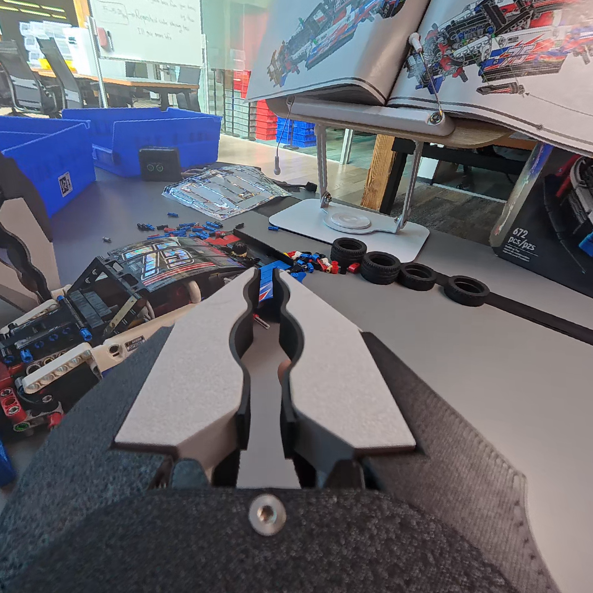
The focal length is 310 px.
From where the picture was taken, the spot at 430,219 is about 268.7 cm away.
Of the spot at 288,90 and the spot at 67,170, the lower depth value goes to the spot at 288,90.
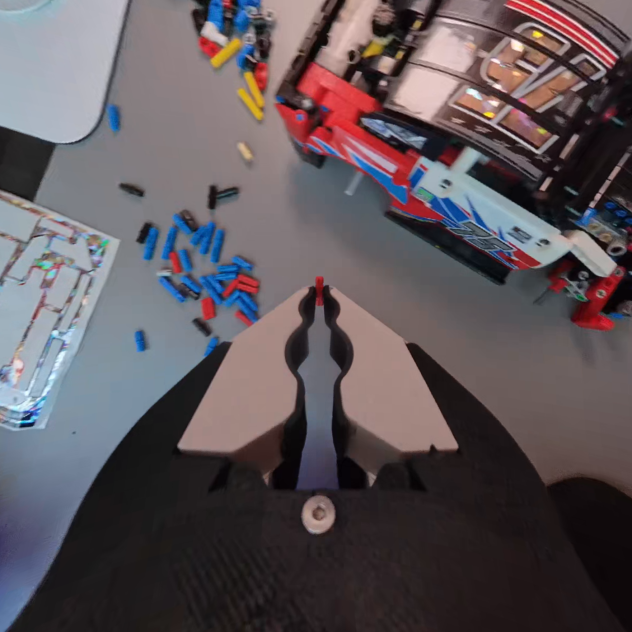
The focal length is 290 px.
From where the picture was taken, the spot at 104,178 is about 21.6 cm away.
